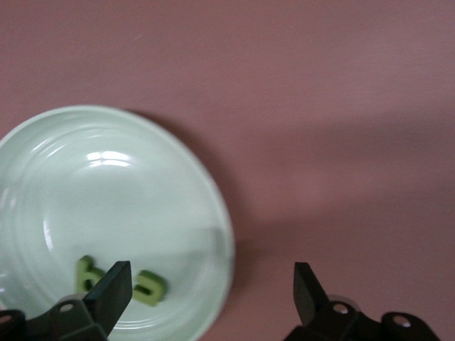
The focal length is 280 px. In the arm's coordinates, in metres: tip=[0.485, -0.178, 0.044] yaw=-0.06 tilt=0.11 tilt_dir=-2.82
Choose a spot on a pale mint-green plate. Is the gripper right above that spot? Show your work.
Pale mint-green plate: at (98, 182)
Spot straight below the gripper: (219, 255)
Offset right in the image ≈ -0.096 m
Offset up in the image ≈ 0.049 m
Image right, in the arm's axes = (cos(yaw), sin(yaw)) = (cos(-0.06), sin(-0.06)) = (0.998, -0.060)
Image up, in the arm's axes = (-sin(yaw), cos(yaw)) = (0.060, 0.998)
Move = offset right × image right + offset up × image up = -0.096 × (0.998, -0.060) + 0.049 × (0.060, 0.998) = (-0.093, 0.055) m
New position = tip + move = (0.485, -0.178) + (-0.093, 0.055) = (0.392, -0.123) m
Distance to move = √((-0.093)² + 0.055²) = 0.108 m
Lined up (within 0.02 m)? 0.108 ≥ 0.02, so no
